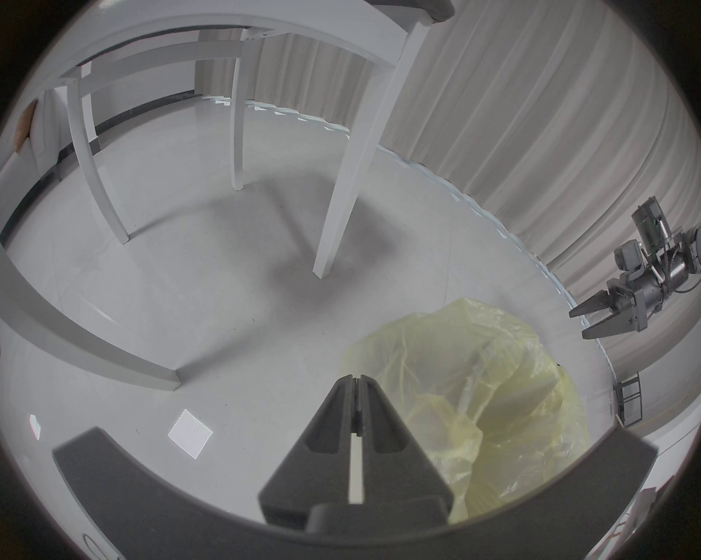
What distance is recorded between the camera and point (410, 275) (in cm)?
48.1

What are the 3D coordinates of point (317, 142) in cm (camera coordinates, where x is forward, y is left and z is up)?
(81.3, 17.4, 70.8)

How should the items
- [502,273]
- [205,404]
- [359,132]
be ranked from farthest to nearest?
[502,273] > [205,404] > [359,132]

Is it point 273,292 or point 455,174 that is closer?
point 273,292

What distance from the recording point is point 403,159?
1.021 meters

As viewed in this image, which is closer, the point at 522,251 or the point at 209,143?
the point at 209,143

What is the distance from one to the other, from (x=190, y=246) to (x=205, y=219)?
8.7 cm

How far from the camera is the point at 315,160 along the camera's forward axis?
2.234 feet

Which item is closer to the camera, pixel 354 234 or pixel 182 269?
pixel 182 269

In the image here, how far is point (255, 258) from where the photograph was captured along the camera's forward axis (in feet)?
1.206

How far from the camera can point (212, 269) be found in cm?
32.2

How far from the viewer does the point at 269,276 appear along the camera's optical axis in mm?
356

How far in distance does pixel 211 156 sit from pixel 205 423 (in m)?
0.808

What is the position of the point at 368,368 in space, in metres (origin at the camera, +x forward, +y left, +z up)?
(0.318, -0.029, -0.152)

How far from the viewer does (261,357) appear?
0.906 ft

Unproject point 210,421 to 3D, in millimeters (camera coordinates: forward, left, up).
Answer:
(198, 207, -204)

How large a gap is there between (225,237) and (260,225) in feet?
0.289

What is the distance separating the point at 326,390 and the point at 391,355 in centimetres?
12.4

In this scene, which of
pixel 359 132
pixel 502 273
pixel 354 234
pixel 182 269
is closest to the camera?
pixel 359 132

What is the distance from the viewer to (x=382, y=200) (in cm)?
64.9

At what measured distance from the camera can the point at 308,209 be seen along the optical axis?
49.8cm

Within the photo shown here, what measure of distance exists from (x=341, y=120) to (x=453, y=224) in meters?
1.005

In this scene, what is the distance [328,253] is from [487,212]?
1201mm
